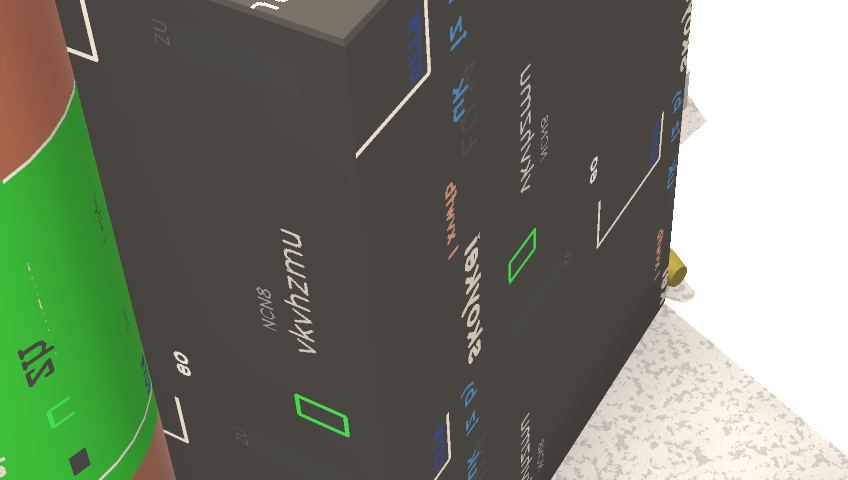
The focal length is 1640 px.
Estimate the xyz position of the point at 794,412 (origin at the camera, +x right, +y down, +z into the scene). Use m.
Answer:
(0.109, 0.051, 0.482)

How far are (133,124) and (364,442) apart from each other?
0.09m

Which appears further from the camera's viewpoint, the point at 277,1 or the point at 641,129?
the point at 641,129

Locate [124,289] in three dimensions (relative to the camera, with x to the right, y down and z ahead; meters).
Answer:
(-0.073, 0.012, 0.403)

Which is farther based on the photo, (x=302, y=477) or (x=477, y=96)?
(x=302, y=477)

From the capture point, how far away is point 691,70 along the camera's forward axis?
0.59m

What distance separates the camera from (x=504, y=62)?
332mm

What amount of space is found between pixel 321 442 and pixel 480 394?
0.05 m

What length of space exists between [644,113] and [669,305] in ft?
0.34

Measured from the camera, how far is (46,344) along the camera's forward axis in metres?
0.37

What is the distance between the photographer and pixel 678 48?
1.425ft

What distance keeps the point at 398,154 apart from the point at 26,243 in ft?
0.32

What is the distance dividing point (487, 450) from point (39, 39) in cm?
15.1

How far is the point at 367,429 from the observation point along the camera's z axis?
1.131 feet

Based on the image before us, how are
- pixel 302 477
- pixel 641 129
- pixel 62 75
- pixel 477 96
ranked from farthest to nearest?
pixel 641 129 → pixel 302 477 → pixel 62 75 → pixel 477 96

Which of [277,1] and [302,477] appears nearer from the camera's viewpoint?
[277,1]

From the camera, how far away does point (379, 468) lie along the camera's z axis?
13.88 inches

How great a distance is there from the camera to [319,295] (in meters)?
0.32

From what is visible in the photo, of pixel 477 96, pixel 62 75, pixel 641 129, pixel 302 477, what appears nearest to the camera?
pixel 477 96

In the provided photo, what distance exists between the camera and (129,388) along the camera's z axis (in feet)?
1.35

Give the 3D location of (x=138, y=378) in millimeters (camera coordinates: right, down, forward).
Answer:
(-73, 35, 419)

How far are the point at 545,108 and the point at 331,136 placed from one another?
0.285ft

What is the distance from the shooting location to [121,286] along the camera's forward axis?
0.40 meters
